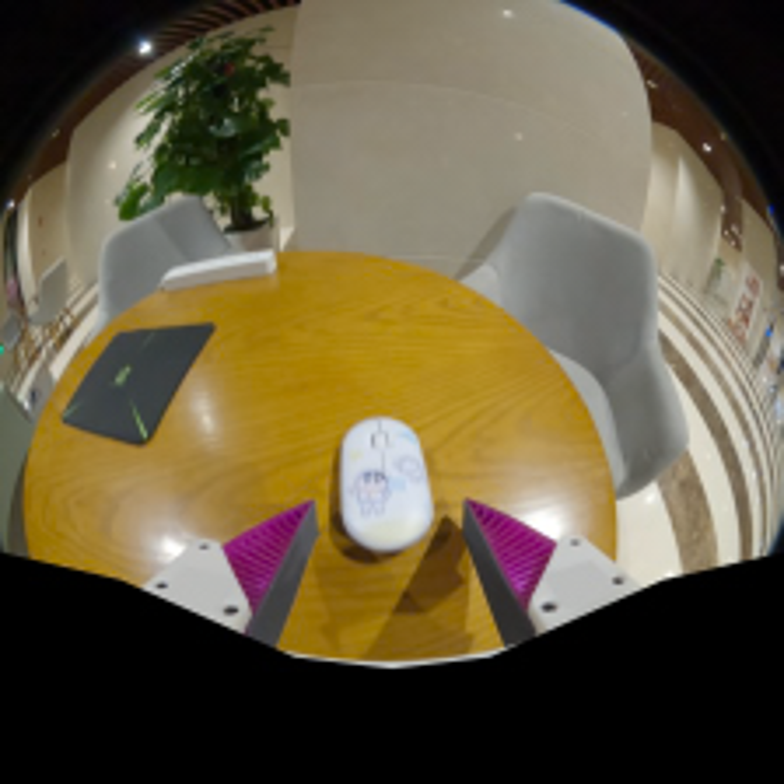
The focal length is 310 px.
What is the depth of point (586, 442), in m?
0.249
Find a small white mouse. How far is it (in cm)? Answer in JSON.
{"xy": [386, 488], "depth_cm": 19.0}
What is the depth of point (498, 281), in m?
0.811
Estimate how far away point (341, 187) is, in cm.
75.7
